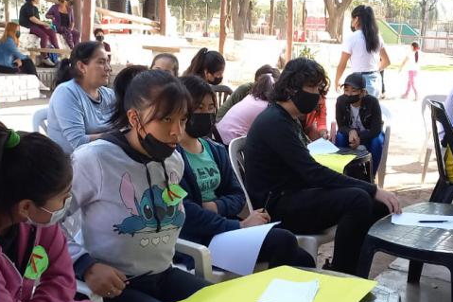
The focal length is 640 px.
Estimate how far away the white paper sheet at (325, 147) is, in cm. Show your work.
Opposite edges: (309, 150), (338, 147)
True span ≈ 20.6 cm
Span in pixels = √((338 - 309)² + (150 - 147)²) = 29 px
Depth = focal length · true span / span in pixels = 640 · 20.6 / 29 = 454.6 cm
